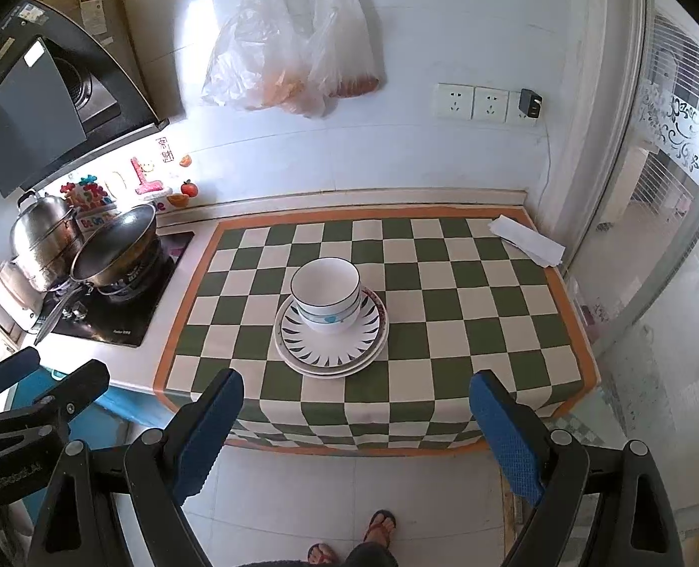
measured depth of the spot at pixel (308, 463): 109.2 cm
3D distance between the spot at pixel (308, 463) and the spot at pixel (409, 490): 41.3 cm
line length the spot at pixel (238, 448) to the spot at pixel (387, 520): 68.5 cm
